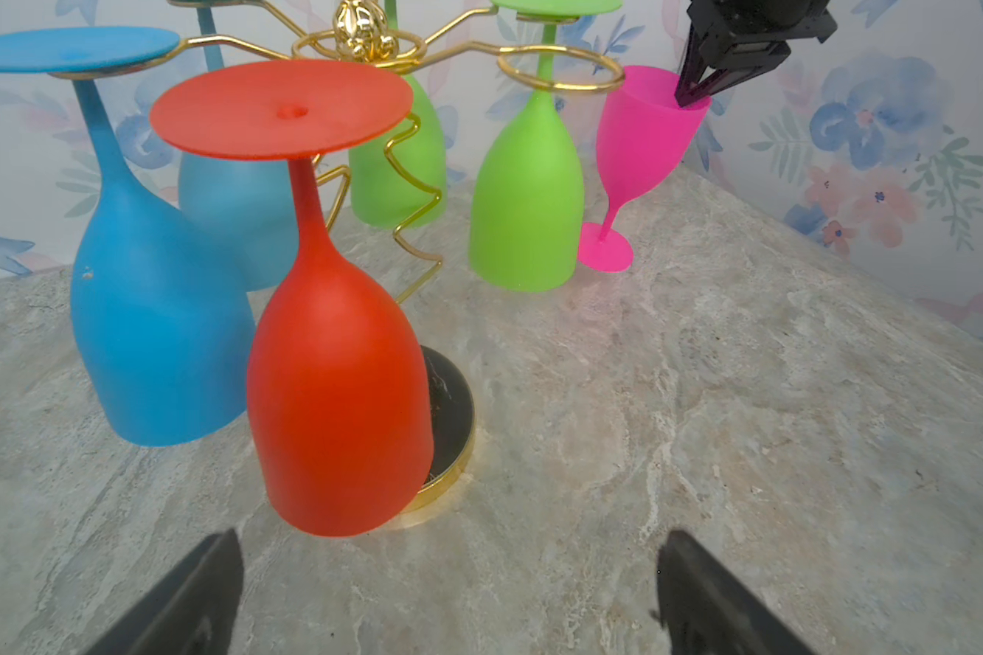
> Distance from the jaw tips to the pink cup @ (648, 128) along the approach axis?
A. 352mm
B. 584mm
A. 352mm
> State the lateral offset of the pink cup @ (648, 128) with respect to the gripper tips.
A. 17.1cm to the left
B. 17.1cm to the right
B. 17.1cm to the right
